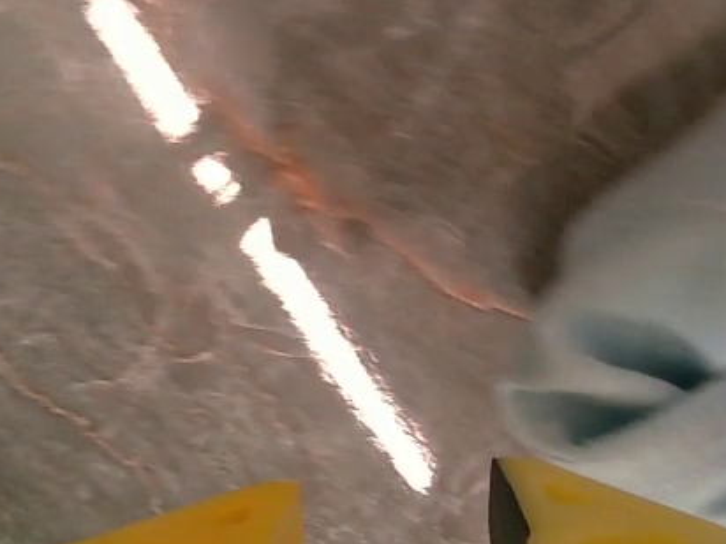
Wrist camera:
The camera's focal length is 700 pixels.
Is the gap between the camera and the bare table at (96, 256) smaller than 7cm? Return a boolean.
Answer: false
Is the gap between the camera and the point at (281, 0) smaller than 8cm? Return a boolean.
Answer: false
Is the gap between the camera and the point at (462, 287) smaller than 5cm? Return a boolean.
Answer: false
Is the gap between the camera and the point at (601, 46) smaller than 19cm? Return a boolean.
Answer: true
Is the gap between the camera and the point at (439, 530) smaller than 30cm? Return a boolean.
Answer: true
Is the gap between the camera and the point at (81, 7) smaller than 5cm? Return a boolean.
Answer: false
